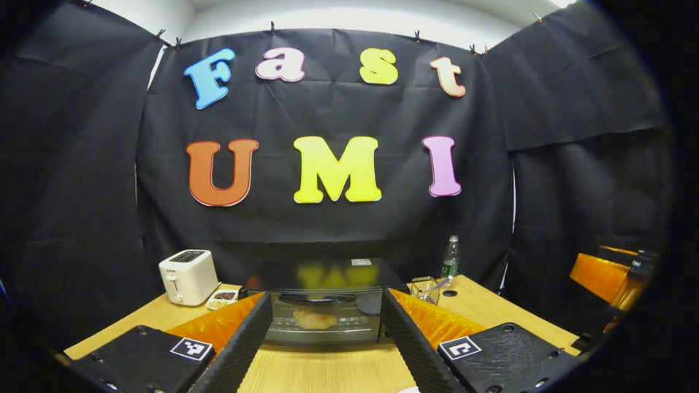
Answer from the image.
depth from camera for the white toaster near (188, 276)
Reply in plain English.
Looking through the camera, the white toaster near (188, 276) is about 19.2 inches away.
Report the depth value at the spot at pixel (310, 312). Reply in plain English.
The photo places the spot at pixel (310, 312) at a depth of 15.7 inches.
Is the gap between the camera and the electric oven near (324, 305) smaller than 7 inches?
no
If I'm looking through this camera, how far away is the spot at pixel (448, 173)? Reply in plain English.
The camera sees the spot at pixel (448, 173) at a depth of 37.0 inches.
